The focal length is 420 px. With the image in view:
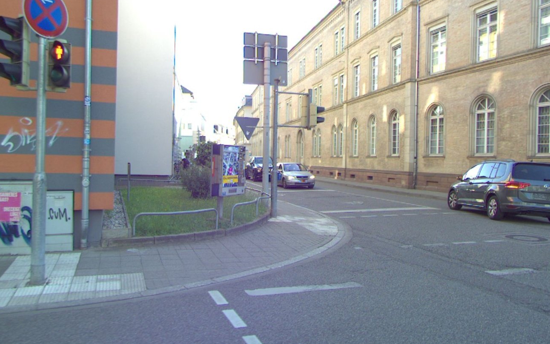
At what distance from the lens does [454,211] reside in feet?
42.4

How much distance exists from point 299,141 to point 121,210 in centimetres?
3986

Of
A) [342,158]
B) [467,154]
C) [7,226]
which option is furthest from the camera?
[342,158]

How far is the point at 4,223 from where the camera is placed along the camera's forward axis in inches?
234

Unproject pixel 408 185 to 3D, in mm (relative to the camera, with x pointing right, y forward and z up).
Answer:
(7391, 24410, -706)

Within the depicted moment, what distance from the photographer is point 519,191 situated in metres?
11.2

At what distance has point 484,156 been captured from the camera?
20383 mm

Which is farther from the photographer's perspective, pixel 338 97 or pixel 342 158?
pixel 338 97

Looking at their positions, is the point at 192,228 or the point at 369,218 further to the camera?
the point at 369,218

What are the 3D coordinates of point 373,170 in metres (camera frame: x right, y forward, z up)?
(6.39, 28.54, 0.15)

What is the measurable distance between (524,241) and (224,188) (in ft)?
19.2

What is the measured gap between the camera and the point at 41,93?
6.05 m

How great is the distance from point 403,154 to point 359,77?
8.28 metres

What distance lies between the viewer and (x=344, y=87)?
3330 centimetres

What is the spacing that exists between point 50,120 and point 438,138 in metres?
21.1

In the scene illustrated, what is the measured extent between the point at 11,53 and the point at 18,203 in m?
2.34

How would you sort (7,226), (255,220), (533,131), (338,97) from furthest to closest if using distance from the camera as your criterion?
(338,97), (533,131), (255,220), (7,226)

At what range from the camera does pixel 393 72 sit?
26970 mm

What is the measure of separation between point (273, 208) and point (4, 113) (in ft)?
22.5

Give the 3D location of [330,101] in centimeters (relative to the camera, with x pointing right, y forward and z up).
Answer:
(482, 3741, 593)

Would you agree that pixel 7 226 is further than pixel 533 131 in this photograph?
No

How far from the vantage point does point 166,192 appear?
12.9 m

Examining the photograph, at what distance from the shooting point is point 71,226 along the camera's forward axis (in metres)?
6.63
